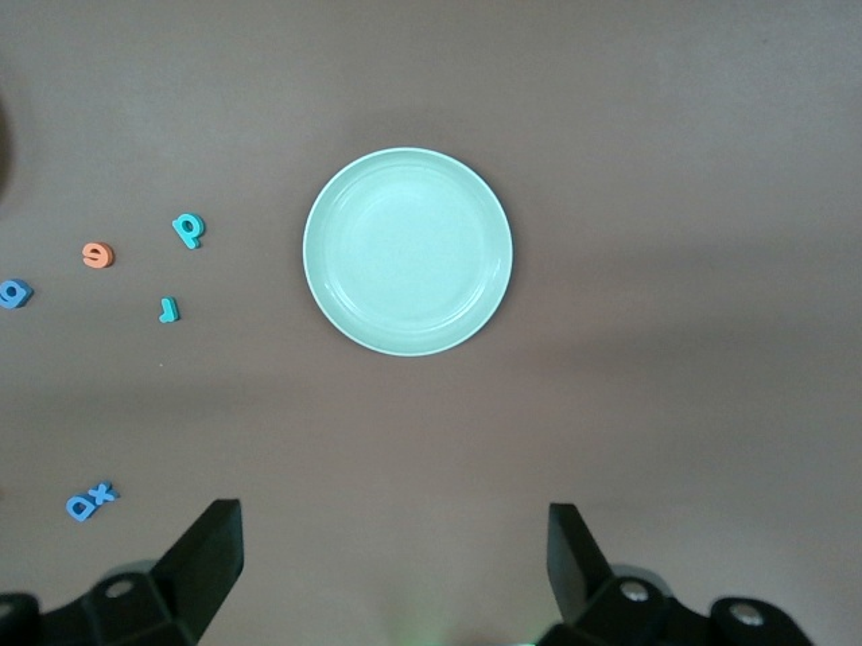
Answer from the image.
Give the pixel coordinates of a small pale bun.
not in this picture

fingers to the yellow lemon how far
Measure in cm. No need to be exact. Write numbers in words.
not found

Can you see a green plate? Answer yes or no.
yes

